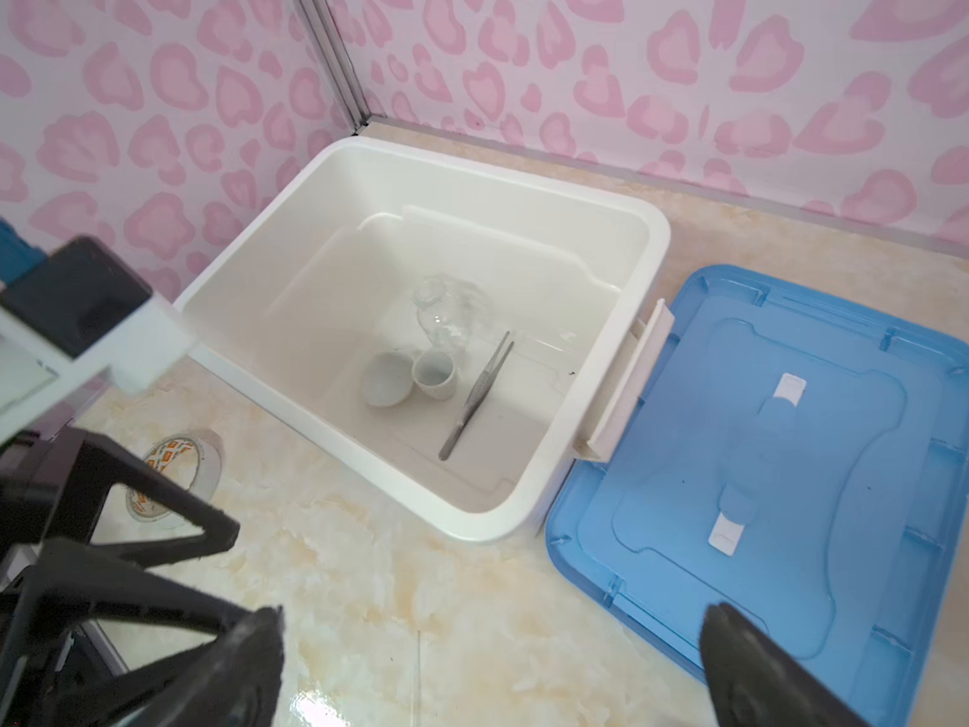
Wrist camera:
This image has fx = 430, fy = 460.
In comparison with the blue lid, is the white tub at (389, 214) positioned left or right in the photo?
left
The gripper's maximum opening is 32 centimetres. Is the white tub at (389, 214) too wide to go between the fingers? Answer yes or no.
no
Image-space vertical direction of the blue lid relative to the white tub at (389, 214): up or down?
down
